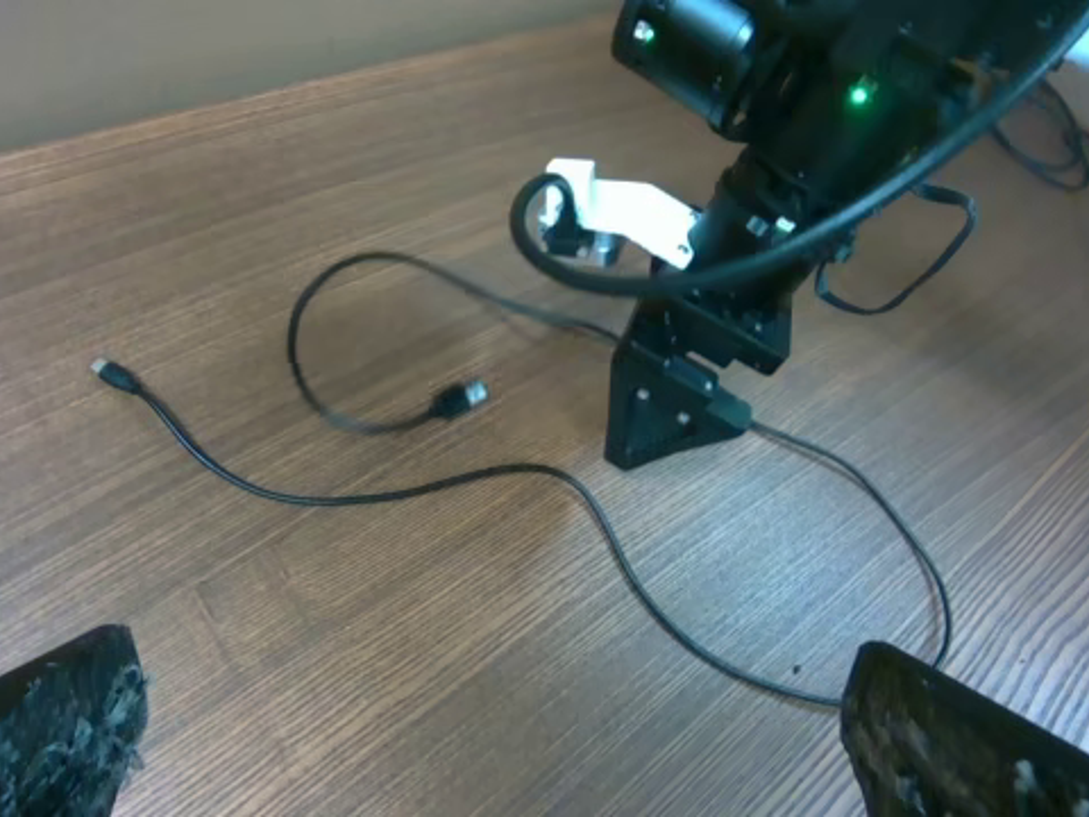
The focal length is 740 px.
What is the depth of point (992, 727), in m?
0.07
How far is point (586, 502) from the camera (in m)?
0.40
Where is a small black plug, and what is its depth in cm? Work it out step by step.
Position in the image: (463, 396)
Endpoints: (431, 412), (484, 386)
Span in the image = sqrt((484 - 431)^2 + (412 - 386)^2) = 59 px
Physical span: about 3.4 cm
Distance from the camera = focal length * physical span / span in the image = 740 * 3.4 / 59 = 42.6 cm
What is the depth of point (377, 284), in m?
0.44
